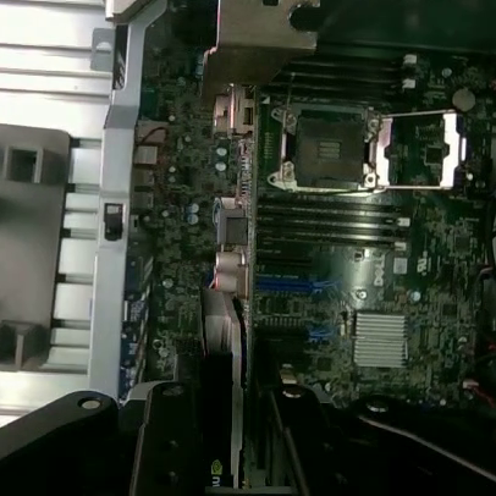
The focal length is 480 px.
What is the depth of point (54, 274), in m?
0.418
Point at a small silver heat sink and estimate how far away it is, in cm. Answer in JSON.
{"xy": [379, 339], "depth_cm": 40.5}
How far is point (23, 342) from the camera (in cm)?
38.0
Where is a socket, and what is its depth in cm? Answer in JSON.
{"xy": [331, 141], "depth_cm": 40.8}
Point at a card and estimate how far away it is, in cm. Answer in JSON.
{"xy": [226, 336], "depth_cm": 14.2}
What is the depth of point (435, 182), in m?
0.410
